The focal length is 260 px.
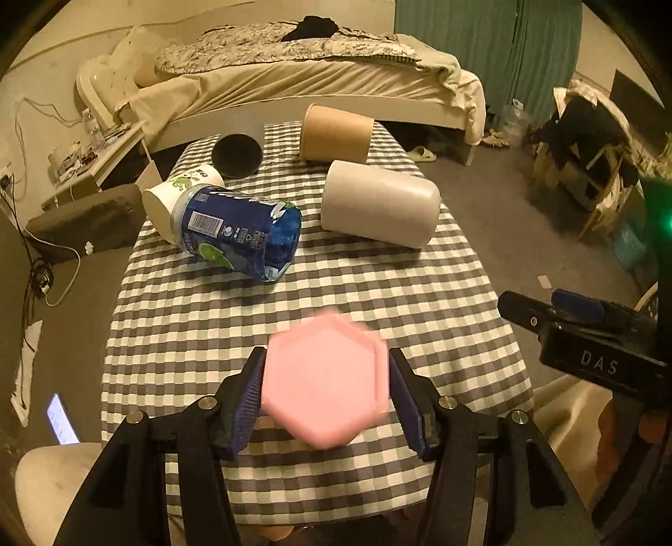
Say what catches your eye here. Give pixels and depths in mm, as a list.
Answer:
- dark grey cup [237,155]: 294 mm
- brown paper cup [336,134]: 279 mm
- blue plastic cup [239,231]: 181 mm
- white printed cup [176,197]: 212 mm
- pink hexagonal cup [324,380]: 92 mm
- checkered table [293,303]: 216 mm

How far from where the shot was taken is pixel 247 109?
3.102 ft

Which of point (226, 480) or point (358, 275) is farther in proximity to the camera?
point (358, 275)

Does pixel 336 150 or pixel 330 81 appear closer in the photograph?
pixel 336 150

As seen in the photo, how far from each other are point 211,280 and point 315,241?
0.11 metres

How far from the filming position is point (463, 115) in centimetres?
102.7

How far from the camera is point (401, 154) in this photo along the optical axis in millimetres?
359

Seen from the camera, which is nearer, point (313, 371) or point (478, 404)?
point (313, 371)

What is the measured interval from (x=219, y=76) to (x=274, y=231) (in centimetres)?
118.2

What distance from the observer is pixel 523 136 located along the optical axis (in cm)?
159.1

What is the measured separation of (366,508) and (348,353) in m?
0.13

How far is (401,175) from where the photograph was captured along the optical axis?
0.691 ft

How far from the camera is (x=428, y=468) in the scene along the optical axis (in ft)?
0.46

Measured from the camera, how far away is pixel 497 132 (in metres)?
1.58

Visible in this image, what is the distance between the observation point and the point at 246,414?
0.08 meters

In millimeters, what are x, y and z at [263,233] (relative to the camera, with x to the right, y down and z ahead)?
(-44, -38, 176)

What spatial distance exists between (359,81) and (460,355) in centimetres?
124.6

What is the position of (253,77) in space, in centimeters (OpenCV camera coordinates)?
(-32.3, -93.8, 83.8)
